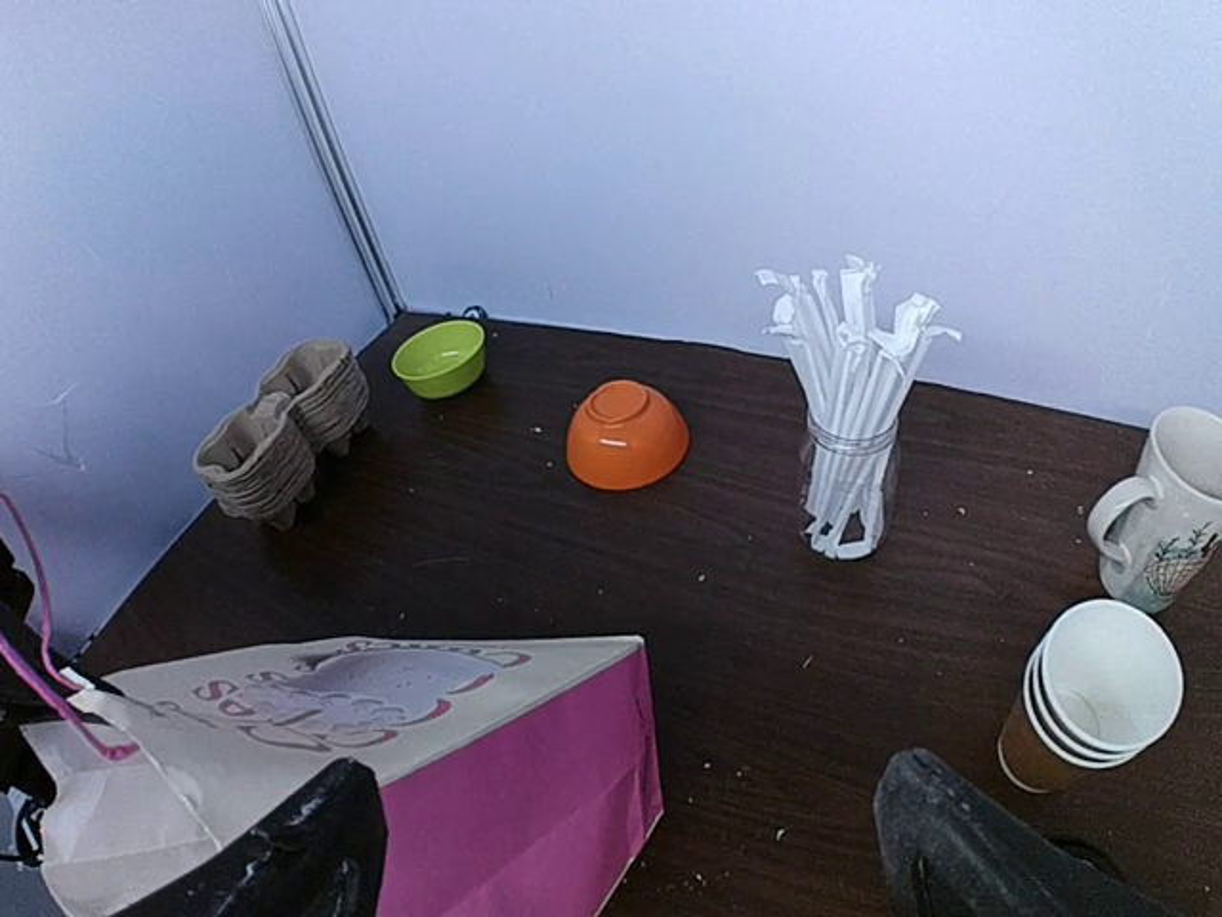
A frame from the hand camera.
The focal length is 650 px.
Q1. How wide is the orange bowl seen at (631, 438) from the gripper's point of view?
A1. Around 4.3 inches

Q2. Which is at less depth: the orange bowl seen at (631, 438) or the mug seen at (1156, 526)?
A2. The mug

